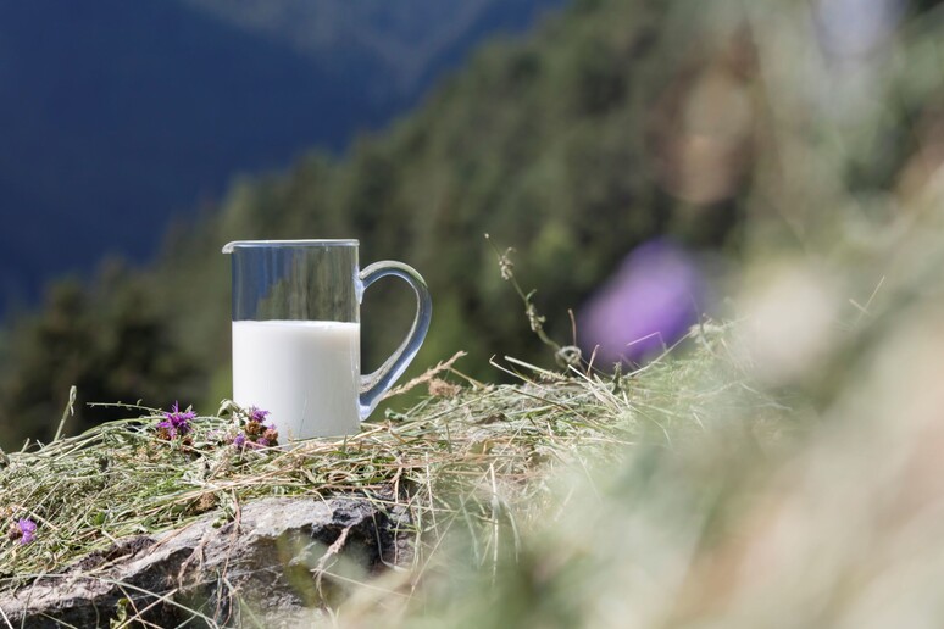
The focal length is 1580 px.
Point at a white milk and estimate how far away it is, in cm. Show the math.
Position in the image: (299, 374)
Endpoints: (233, 338), (357, 406)
Size in pixels = √((357 - 233)² + (406 - 338)²) = 141 px
True size ≈ 10.4 cm
Depth = focal length × true size / size in pixels = 1580 × 10.4 / 141 = 116.5 cm
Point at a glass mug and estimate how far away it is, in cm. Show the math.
Position in the image: (311, 333)
Endpoints: (292, 240), (333, 435)
Size in pixels = √((333 - 292)² + (435 - 240)²) = 199 px
True size ≈ 14.7 cm
Depth = focal length × true size / size in pixels = 1580 × 14.7 / 199 = 116.7 cm
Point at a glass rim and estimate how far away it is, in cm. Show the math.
Position in the image: (289, 243)
Endpoints: (223, 245), (359, 241)
Size in pixels = √((359 - 223)² + (245 - 241)²) = 136 px
True size ≈ 10.2 cm
Depth = focal length × true size / size in pixels = 1580 × 10.2 / 136 = 118.5 cm
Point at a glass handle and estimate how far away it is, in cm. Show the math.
Position in the image: (407, 345)
Endpoints: (364, 419), (407, 266)
Size in pixels = √((407 - 364)² + (419 - 266)²) = 159 px
True size ≈ 12.3 cm
Depth = focal length × true size / size in pixels = 1580 × 12.3 / 159 = 122.2 cm
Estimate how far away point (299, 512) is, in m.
0.95
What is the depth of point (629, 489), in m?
0.61
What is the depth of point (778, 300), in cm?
60.0
